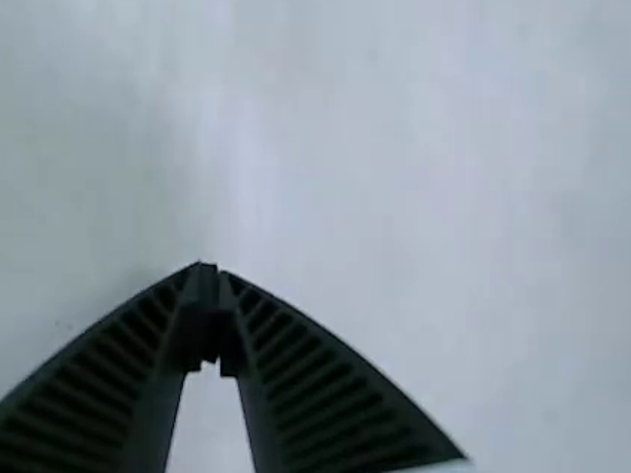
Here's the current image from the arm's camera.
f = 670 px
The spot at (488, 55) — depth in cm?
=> Its depth is about 14 centimetres.
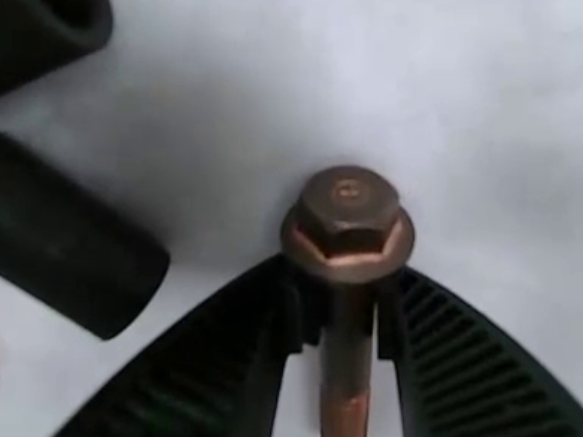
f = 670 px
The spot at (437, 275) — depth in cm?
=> Its depth is about 13 centimetres.
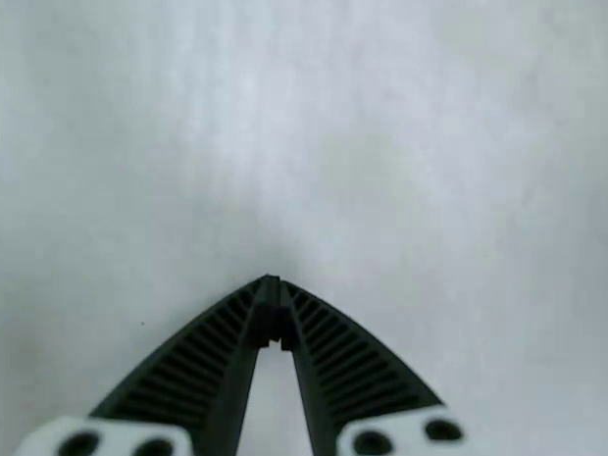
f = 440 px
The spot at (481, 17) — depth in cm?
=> Its depth is about 12 centimetres.
